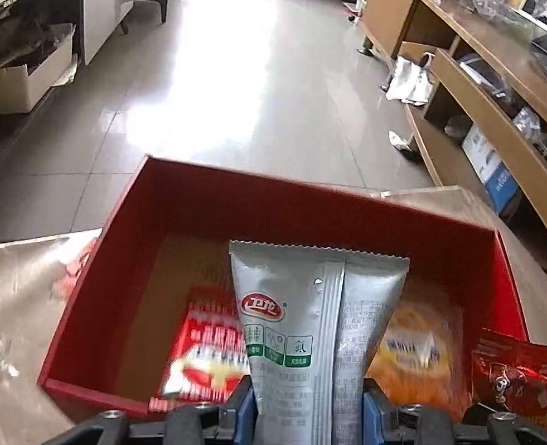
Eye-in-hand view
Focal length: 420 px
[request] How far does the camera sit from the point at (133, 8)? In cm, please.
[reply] It's 162.0 cm away.
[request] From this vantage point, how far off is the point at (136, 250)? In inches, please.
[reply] Its depth is about 11.2 in.
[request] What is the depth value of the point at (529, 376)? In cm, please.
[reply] It's 14.3 cm away.
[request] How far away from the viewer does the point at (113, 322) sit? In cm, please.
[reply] 25.0 cm.
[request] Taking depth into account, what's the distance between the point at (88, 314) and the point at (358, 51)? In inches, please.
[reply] 64.2 in
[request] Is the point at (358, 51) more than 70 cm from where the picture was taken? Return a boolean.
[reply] true
